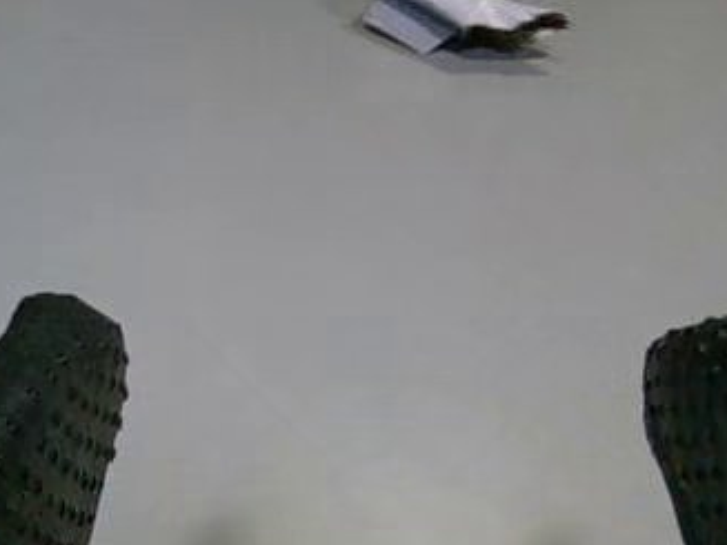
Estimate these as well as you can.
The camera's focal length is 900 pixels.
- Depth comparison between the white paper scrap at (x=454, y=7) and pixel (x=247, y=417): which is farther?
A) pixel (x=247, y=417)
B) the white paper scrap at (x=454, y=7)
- B) the white paper scrap at (x=454, y=7)
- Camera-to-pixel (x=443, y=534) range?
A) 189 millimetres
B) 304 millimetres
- A) 189 millimetres
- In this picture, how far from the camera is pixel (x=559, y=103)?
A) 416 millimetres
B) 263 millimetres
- A) 416 millimetres
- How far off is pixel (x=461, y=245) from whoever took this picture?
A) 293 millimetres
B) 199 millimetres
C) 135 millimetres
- A) 293 millimetres
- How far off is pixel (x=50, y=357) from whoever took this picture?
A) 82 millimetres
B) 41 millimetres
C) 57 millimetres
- A) 82 millimetres
